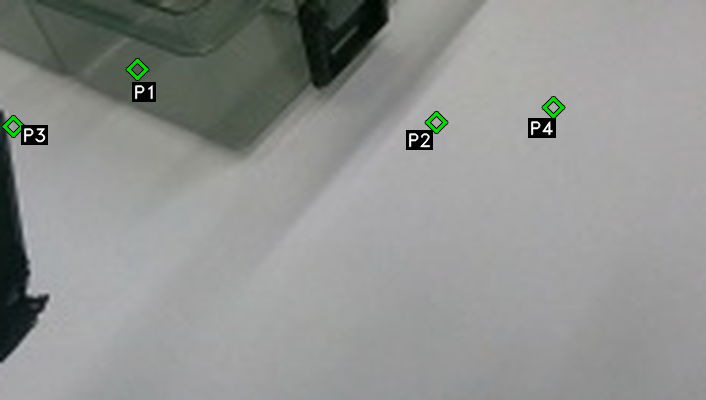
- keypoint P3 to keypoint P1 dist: 4.7 cm
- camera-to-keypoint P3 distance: 21.4 cm
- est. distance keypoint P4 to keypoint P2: 2.6 cm
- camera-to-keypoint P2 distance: 18.9 cm
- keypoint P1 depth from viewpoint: 19.0 cm
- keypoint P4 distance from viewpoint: 18.6 cm
